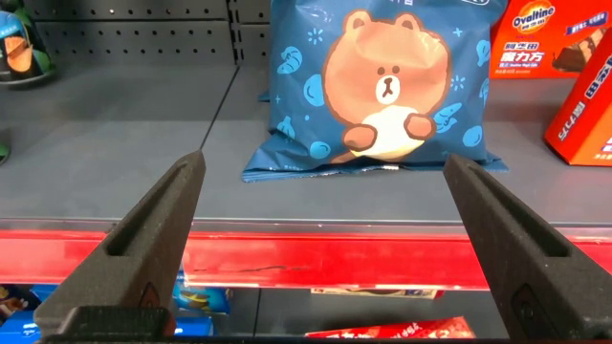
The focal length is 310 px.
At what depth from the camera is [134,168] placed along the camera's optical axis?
0.876 ft

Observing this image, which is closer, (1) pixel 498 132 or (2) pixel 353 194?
(2) pixel 353 194

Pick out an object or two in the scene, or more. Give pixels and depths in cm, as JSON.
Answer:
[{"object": "bear bag", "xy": [383, 86], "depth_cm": 20.8}, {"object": "red edge strip", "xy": [334, 253], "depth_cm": 21.5}]

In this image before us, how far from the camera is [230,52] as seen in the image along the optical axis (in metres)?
0.45

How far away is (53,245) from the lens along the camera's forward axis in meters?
0.22

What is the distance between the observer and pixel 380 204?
23.0 centimetres

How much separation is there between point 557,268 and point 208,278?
0.21 meters

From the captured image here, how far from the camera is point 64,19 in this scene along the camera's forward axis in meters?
0.43

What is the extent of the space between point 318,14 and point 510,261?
7.01 inches

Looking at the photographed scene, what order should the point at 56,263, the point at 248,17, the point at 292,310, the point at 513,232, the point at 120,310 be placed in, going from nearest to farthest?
the point at 120,310 < the point at 513,232 < the point at 56,263 < the point at 248,17 < the point at 292,310

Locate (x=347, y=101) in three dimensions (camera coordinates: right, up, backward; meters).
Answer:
(0.029, 0.047, -0.211)

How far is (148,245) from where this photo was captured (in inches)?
3.10

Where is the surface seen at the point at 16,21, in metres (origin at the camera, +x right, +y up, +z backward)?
(-0.303, 0.158, -0.326)

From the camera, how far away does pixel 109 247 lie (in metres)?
0.08

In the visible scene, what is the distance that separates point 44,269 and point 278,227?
0.18m

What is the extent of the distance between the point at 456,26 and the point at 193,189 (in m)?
0.20

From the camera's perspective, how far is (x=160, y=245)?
8.3 centimetres

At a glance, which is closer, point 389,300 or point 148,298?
point 148,298
